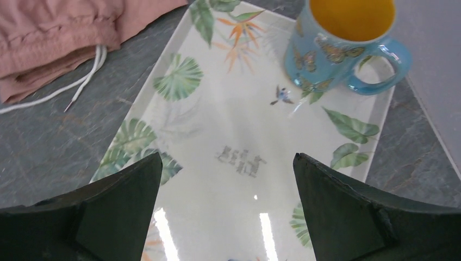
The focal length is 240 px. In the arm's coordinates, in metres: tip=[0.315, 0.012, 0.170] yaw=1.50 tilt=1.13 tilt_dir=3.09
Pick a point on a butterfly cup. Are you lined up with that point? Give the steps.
Butterfly cup: pixel (330, 44)
Spot straight below the gripper: (232, 173)
Gap right in the picture: about 0.094 m
Gap up in the picture: about 0.112 m
Picture right, in the arm's axes = (cos(yaw), sin(yaw)) = (cos(1.50), sin(1.50)) = (0.071, 0.997)
Picture up, in the arm's axes = (-sin(yaw), cos(yaw)) = (-0.997, 0.071)
Move = gap right * picture right + gap up * picture up = 0.094 * (0.071, 0.997) + 0.112 * (-0.997, 0.071) = (-0.105, 0.102) m
New position = tip + move = (0.315, 0.012) + (-0.105, 0.102) = (0.210, 0.114) m
Length of the move = sqrt((-0.105)^2 + 0.102^2) = 0.146 m
Lined up (within 0.02 m)? 0.146 >= 0.02, so no
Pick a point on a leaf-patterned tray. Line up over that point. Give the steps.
Leaf-patterned tray: pixel (221, 114)
Spot straight below the gripper: (232, 173)
Gap right in the picture: about -0.015 m
Gap up in the picture: about 0.078 m
Picture right, in the arm's axes = (cos(yaw), sin(yaw)) = (cos(1.50), sin(1.50)) = (0.071, 0.997)
Picture up, in the arm's axes = (-sin(yaw), cos(yaw)) = (-0.997, 0.071)
Move = gap right * picture right + gap up * picture up = -0.015 * (0.071, 0.997) + 0.078 * (-0.997, 0.071) = (-0.079, -0.009) m
New position = tip + move = (0.315, 0.012) + (-0.079, -0.009) = (0.236, 0.003) m
Length of the move = sqrt((-0.079)^2 + (-0.009)^2) = 0.080 m
Lined up before the move (within 0.02 m)? 0.080 >= 0.02, so no
